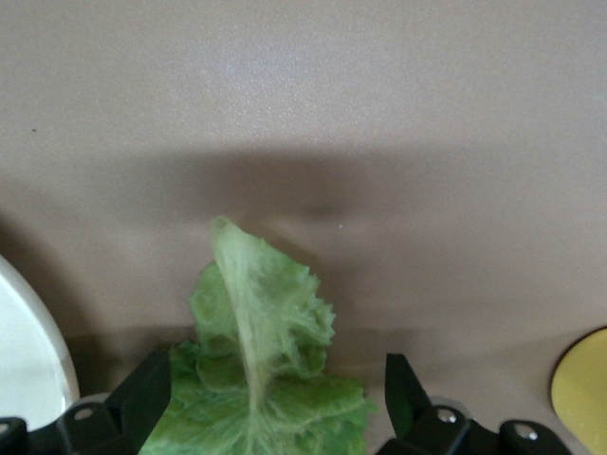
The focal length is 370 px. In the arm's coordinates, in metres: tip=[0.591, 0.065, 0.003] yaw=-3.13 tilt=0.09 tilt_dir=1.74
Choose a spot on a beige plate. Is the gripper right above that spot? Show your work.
Beige plate: at (29, 361)
Spot straight below the gripper: (281, 362)
Offset right in the image: about -0.110 m
Offset up in the image: about 0.003 m
Image right, in the arm's axes = (cos(yaw), sin(yaw)) = (cos(-3.13), sin(-3.13)) = (-1.000, -0.012)
Image up, in the arm's axes = (-sin(yaw), cos(yaw)) = (0.012, -1.000)
Move = offset right * image right + offset up * image up = -0.110 * (-1.000, -0.012) + 0.003 * (0.012, -1.000) = (0.110, -0.002) m
Goal = tip + move = (0.591, 0.065) + (0.110, -0.002) = (0.701, 0.063) m
Length of the move = sqrt(0.110^2 + (-0.002)^2) = 0.110 m
Lined up (within 0.02 m)? 0.110 >= 0.02, so no
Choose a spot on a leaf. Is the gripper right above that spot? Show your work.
Leaf: at (266, 313)
Spot straight below the gripper: (281, 362)
Offset right in the image: about -0.005 m
Offset up in the image: about 0.032 m
Image right, in the arm's axes = (cos(yaw), sin(yaw)) = (cos(-3.13), sin(-3.13)) = (-1.000, -0.012)
Image up, in the arm's axes = (-sin(yaw), cos(yaw)) = (0.012, -1.000)
Move = offset right * image right + offset up * image up = -0.005 * (-1.000, -0.012) + 0.032 * (0.012, -1.000) = (0.005, -0.032) m
Goal = tip + move = (0.591, 0.065) + (0.005, -0.032) = (0.596, 0.033) m
Length of the move = sqrt(0.005^2 + (-0.032)^2) = 0.032 m
Lined up (within 0.02 m)? 0.032 >= 0.02, so no
